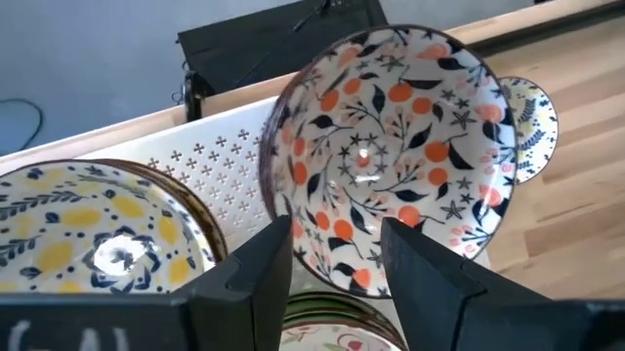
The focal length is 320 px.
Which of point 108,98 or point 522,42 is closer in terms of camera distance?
point 522,42

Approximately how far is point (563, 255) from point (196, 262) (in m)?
0.486

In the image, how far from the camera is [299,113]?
0.159 m

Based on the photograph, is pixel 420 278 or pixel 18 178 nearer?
pixel 420 278

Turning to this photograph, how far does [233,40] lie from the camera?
2.202ft

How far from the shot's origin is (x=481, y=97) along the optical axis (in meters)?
0.161

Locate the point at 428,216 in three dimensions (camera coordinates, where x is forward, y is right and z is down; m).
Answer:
(0.178, 0.064, 0.022)

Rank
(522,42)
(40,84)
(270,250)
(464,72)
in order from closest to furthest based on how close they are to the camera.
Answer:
(270,250) → (464,72) → (522,42) → (40,84)

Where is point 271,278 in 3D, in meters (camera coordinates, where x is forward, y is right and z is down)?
(0.070, -0.009, 0.022)

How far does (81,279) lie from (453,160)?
222mm

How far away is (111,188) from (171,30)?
3.686 feet

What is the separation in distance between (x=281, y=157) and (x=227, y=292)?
0.106 meters

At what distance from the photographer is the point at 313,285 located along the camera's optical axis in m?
0.188

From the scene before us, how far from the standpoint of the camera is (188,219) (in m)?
0.147

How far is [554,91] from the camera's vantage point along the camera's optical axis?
40.8 centimetres

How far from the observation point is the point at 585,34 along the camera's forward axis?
40.7 cm

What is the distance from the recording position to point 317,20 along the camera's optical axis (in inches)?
27.13
